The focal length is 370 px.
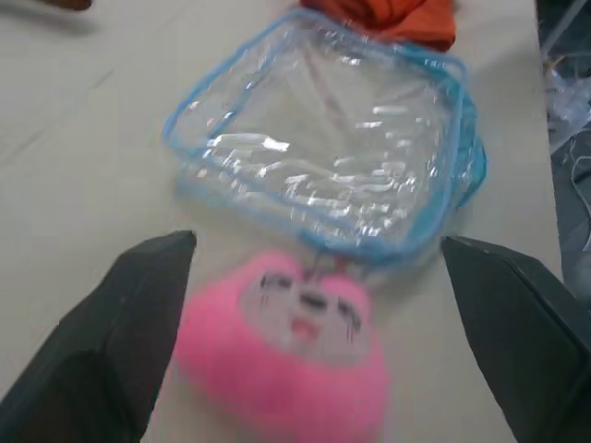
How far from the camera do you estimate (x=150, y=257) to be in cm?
7.4

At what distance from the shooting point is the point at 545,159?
0.308m

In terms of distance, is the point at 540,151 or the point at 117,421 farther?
the point at 540,151

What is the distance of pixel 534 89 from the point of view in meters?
0.366

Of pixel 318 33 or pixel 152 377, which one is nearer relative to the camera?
pixel 152 377

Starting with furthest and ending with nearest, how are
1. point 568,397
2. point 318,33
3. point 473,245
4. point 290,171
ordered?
point 318,33, point 290,171, point 473,245, point 568,397

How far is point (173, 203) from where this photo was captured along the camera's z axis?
25.7 cm

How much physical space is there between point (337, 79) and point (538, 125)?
0.192 m

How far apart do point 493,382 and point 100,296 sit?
0.079m

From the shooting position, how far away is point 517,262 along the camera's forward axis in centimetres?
7.3

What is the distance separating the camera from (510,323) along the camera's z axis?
0.231ft

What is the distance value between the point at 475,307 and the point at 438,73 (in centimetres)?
35.2

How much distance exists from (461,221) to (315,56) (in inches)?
9.11

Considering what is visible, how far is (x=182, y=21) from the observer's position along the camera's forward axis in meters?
0.419

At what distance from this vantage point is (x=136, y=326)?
0.064m

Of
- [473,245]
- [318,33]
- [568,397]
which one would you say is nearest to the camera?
[568,397]

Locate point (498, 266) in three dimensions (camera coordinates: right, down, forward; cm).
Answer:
(4.2, 0.9, 7.5)

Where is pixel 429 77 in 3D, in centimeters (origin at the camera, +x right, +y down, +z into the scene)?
(13.5, -14.6, 36.5)

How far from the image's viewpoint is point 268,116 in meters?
0.321

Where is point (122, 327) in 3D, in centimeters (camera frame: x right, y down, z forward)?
(-2.9, 1.7, 6.0)

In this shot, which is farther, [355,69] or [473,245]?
[355,69]

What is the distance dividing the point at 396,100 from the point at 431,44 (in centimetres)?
12.0

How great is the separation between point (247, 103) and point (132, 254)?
27.9 centimetres
